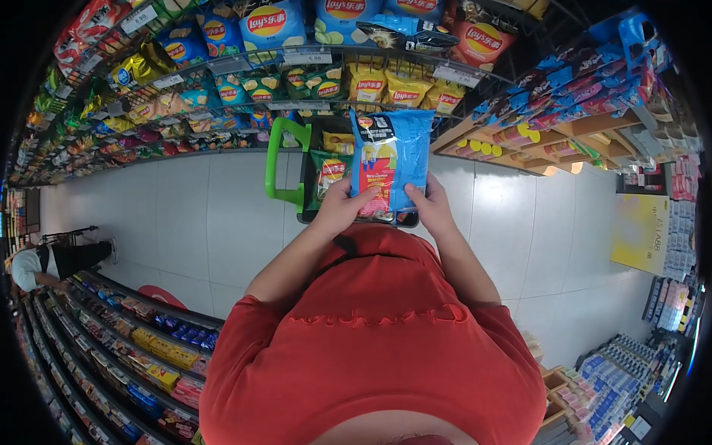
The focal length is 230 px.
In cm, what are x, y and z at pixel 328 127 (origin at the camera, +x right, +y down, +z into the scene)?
(-10.4, -36.1, 83.2)

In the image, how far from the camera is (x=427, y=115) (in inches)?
14.05

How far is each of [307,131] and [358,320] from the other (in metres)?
0.65

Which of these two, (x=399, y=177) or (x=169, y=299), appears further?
(x=169, y=299)

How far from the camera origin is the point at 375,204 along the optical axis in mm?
412

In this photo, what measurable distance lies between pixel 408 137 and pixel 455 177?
1.19 metres

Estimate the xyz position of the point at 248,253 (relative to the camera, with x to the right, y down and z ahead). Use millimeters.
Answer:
(-701, 195, 1401)

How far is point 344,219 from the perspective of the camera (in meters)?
0.40

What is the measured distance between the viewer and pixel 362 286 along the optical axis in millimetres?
308

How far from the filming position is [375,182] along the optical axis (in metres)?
0.38

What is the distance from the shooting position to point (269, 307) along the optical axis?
13.14 inches

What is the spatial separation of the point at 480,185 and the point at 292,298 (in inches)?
56.29

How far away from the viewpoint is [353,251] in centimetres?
40.0

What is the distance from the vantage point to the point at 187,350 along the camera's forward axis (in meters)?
1.00

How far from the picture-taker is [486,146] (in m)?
1.06

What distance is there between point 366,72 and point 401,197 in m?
0.40

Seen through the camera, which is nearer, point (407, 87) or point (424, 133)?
point (424, 133)

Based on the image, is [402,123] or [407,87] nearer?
[402,123]

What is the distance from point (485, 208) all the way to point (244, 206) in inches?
61.71

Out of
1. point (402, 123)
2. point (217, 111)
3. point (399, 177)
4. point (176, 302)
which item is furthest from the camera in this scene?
point (176, 302)

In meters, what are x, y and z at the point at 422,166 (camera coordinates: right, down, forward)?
(0.113, -0.097, 0.384)

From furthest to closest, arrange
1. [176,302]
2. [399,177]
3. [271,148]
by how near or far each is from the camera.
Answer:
[176,302] → [271,148] → [399,177]

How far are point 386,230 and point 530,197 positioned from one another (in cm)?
155.6
